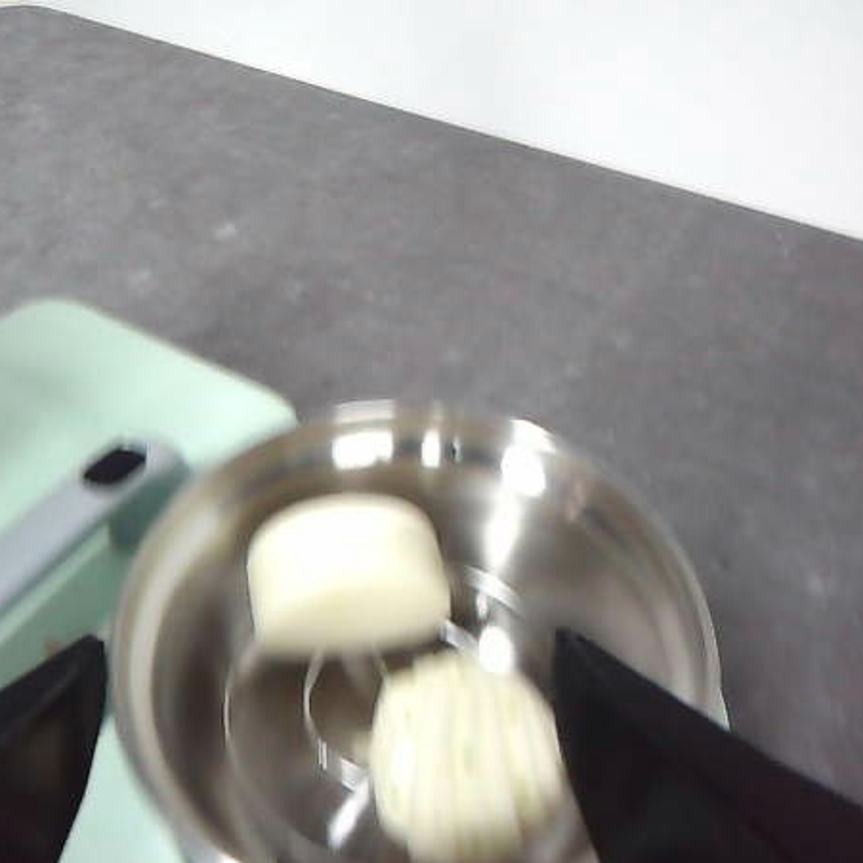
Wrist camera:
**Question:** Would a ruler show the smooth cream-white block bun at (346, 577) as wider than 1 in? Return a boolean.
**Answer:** True

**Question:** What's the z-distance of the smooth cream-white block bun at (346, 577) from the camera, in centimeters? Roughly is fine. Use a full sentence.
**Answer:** From the lens, the smooth cream-white block bun at (346, 577) is about 25 cm away.

